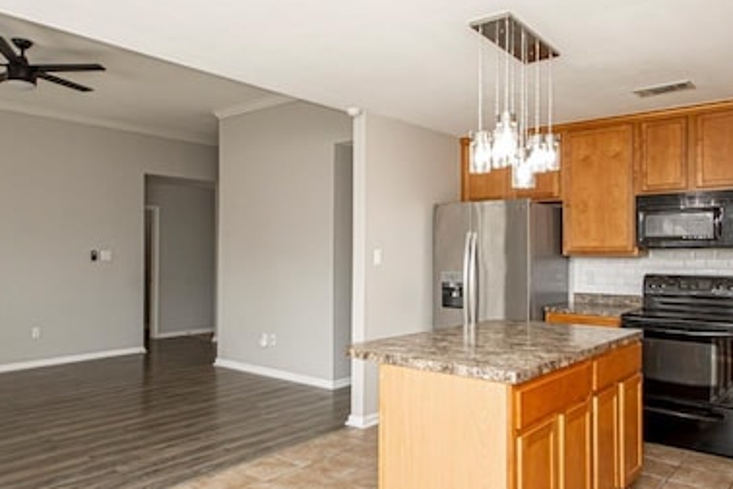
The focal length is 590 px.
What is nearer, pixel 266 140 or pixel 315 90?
pixel 315 90

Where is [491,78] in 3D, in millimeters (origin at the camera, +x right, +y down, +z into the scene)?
(761, -1005, 3557)

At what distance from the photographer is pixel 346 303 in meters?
5.62

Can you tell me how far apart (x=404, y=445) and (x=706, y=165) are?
3.12m

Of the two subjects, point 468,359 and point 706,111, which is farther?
point 706,111

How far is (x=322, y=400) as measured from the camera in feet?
16.9

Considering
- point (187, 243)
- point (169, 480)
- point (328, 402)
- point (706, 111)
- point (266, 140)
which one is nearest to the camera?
point (169, 480)

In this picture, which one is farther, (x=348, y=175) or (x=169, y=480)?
(x=348, y=175)

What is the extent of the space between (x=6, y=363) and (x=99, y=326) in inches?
40.4

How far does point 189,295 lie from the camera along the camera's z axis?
29.7 ft

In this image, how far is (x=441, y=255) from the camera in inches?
192

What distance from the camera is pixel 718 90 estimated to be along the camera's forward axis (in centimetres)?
371

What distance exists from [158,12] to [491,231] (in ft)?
9.32

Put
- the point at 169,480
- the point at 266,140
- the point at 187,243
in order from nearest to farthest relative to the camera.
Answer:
the point at 169,480
the point at 266,140
the point at 187,243

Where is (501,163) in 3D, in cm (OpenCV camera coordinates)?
(55, -33, 240)

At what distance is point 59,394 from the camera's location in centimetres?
529

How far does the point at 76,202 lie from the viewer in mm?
6831

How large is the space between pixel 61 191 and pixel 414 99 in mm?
4561

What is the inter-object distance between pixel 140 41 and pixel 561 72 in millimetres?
2297

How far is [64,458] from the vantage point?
12.1 ft

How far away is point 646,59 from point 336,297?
3.36 metres

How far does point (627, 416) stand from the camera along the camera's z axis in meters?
2.95

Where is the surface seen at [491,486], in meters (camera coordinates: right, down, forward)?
(0.44, 0.85, 2.06)
